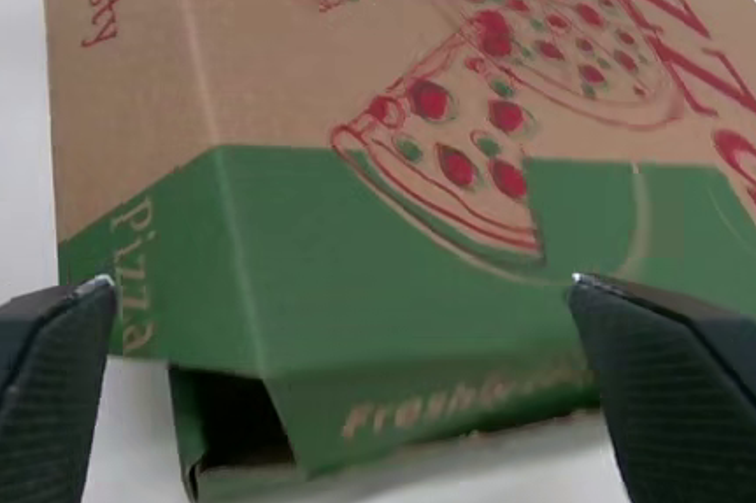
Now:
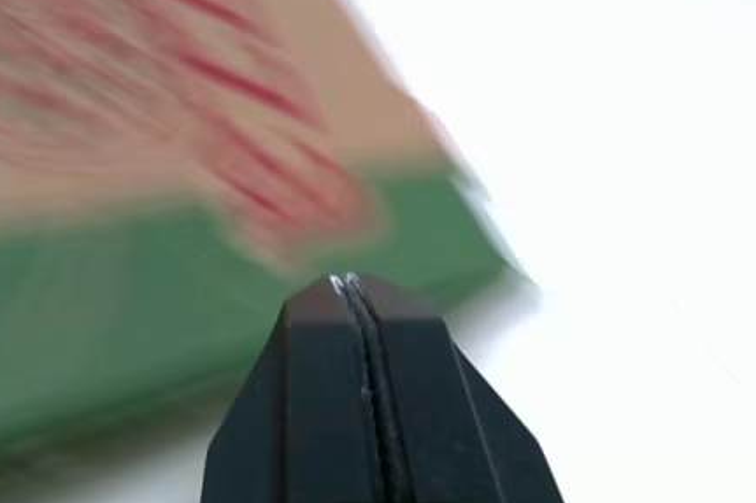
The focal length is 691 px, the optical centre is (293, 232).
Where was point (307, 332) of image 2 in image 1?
on the gripper
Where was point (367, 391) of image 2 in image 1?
on the gripper
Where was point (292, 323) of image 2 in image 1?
on the gripper
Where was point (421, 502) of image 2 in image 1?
on the gripper
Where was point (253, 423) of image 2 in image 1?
on the gripper
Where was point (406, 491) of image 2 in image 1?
on the gripper
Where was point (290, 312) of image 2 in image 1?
on the gripper
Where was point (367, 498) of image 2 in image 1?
on the gripper
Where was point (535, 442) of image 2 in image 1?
on the gripper
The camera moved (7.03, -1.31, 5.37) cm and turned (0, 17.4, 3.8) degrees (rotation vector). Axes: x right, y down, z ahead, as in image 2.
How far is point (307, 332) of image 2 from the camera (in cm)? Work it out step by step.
In image 1: it moves with the camera, so can't triangulate
Depth ≈ 7.3 cm
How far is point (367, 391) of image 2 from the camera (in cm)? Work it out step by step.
In image 1: it moves with the camera, so can't triangulate
Depth ≈ 6.8 cm
